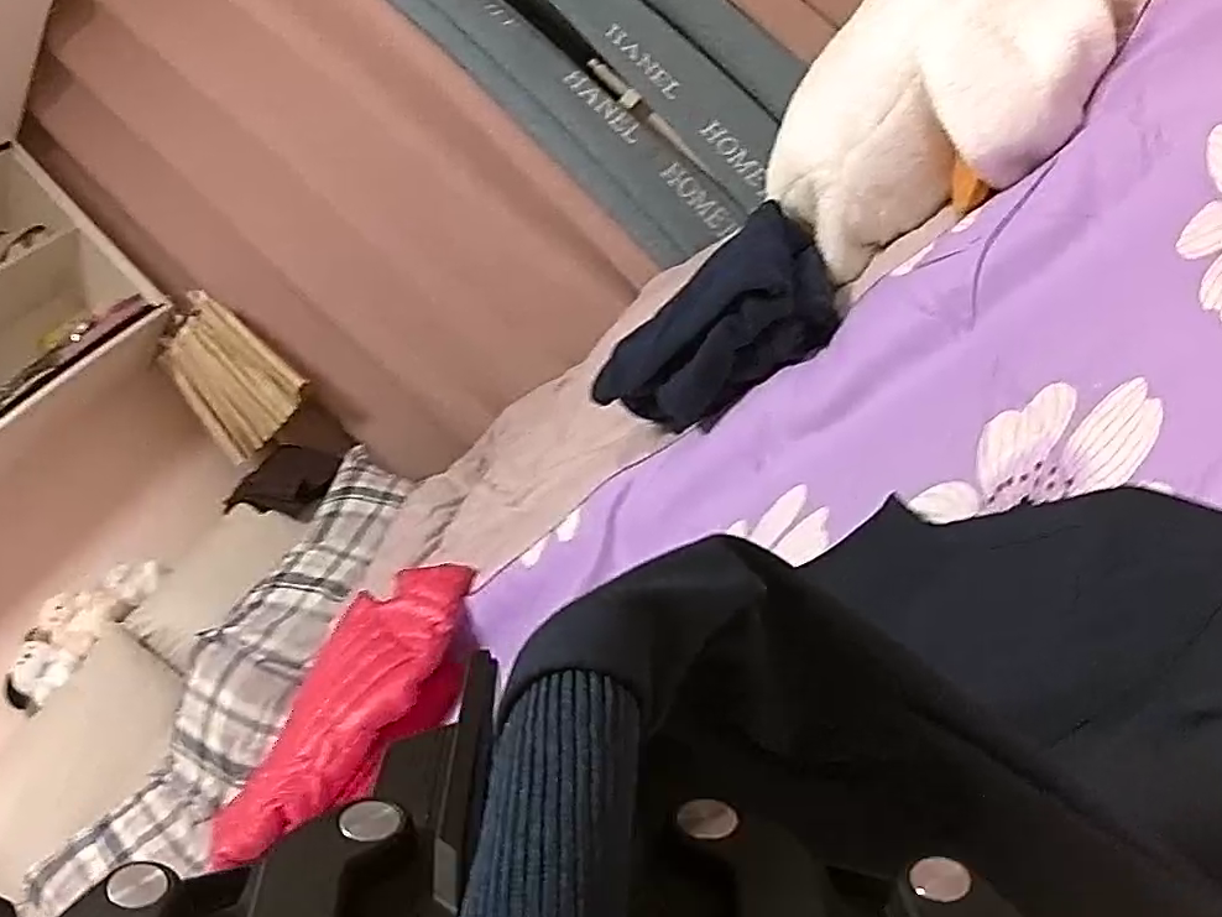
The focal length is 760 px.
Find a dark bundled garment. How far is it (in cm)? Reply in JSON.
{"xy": [751, 312], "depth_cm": 70.9}
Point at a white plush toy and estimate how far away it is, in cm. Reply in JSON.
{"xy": [971, 56], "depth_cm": 53.0}
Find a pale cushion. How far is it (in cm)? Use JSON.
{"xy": [243, 547], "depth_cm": 170.6}
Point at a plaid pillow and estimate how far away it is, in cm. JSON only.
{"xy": [250, 665], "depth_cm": 126.8}
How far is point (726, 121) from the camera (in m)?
1.281
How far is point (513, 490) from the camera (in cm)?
139.8
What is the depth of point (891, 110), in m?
0.625
